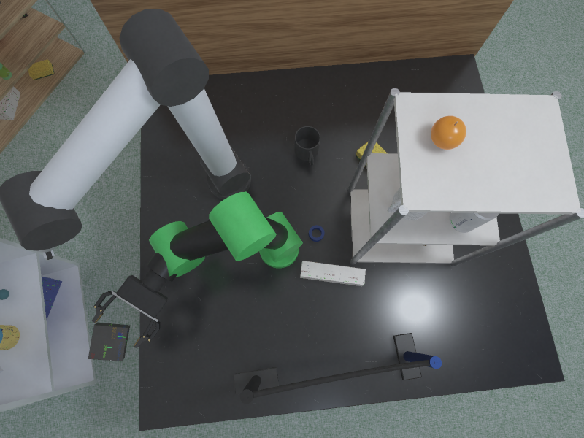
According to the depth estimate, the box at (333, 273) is 1.15 metres from the camera.
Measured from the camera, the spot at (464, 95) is 0.74 metres away.
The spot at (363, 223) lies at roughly 1.23 metres from the camera.
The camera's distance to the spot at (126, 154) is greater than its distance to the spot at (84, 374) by 0.31 metres.
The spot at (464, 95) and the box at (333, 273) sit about 0.61 metres from each other.
